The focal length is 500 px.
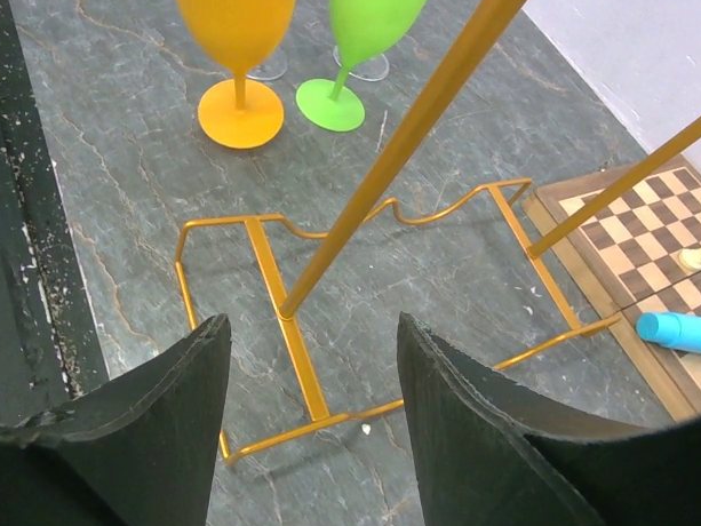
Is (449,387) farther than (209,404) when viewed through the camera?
No

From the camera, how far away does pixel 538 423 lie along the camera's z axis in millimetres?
70

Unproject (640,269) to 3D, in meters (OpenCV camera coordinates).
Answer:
(0.287, 0.006, 0.507)

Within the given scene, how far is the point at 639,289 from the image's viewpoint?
49.0 centimetres

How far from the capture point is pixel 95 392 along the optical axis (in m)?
0.085

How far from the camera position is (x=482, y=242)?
48.5cm

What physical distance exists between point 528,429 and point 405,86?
1.849ft

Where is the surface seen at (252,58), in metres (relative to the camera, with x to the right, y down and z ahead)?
(-0.069, -0.141, 0.339)

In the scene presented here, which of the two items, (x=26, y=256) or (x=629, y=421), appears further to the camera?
(x=629, y=421)

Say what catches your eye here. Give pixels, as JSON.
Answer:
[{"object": "wine glass rack", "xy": [388, 162]}]

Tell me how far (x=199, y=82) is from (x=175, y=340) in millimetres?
265

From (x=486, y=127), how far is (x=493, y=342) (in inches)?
11.10

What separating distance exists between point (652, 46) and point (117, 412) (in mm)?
790

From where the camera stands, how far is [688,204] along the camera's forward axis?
0.604m

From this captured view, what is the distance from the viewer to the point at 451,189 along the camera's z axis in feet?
1.679

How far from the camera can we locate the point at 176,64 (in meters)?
0.470

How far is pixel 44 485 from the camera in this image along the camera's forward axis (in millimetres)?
49

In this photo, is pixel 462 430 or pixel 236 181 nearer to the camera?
pixel 462 430
